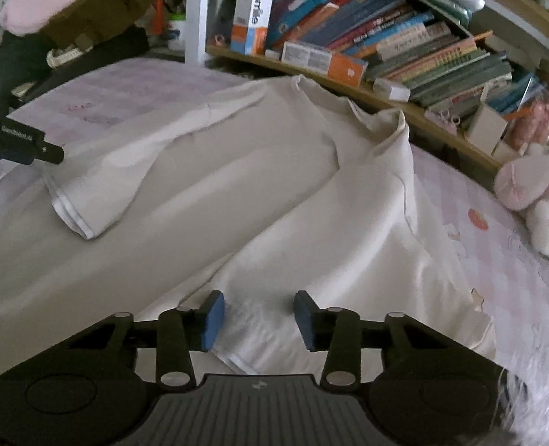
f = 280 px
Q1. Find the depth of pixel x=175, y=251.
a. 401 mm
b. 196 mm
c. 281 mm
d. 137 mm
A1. b

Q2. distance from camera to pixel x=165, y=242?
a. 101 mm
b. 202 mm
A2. b

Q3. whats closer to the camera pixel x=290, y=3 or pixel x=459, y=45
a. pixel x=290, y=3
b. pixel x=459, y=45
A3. b

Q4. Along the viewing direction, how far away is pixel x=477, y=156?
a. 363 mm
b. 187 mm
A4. a

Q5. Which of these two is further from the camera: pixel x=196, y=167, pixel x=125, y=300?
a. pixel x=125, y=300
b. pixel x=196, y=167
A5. b

